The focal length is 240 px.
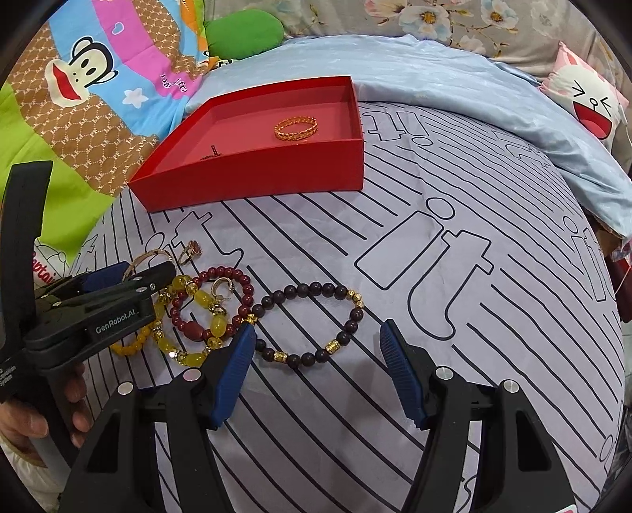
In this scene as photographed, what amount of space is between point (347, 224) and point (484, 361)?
0.448 feet

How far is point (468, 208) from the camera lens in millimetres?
178

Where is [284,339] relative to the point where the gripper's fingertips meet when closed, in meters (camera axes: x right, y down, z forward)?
(-0.020, 0.008, 0.012)

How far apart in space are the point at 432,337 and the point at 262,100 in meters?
0.400

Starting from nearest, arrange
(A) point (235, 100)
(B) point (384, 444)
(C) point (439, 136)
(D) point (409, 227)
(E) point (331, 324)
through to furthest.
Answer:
(B) point (384, 444)
(E) point (331, 324)
(D) point (409, 227)
(C) point (439, 136)
(A) point (235, 100)

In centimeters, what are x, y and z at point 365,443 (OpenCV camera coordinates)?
(2.6, 9.4, 10.3)

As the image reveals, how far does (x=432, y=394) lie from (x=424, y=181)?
0.190m

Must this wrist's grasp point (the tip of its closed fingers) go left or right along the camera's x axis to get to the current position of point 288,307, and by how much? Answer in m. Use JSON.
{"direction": "left", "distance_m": 0.019}

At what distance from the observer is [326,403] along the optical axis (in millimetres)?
118

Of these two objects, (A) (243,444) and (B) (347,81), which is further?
(B) (347,81)

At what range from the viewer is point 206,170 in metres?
0.183

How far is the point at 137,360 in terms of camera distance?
0.140 metres

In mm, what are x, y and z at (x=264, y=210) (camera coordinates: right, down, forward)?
(-45, -47, 201)

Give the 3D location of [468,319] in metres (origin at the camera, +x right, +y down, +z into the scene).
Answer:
(0.095, 0.034, 0.130)

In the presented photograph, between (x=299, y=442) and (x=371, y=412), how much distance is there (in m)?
0.042

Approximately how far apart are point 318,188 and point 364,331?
0.407 feet

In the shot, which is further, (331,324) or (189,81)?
(189,81)

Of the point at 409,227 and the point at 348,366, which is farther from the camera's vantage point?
the point at 409,227

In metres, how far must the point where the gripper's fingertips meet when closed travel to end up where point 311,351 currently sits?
0.015

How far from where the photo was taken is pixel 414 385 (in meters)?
0.072

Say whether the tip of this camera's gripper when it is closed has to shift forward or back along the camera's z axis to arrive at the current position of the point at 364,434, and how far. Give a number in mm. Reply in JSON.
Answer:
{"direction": "back", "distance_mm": 24}

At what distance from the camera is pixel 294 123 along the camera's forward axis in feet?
0.961

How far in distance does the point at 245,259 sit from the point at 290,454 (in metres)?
0.135

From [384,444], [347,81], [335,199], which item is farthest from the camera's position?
[347,81]

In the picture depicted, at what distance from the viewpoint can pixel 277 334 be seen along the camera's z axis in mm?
144

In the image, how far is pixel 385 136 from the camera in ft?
0.827

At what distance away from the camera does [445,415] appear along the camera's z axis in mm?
54
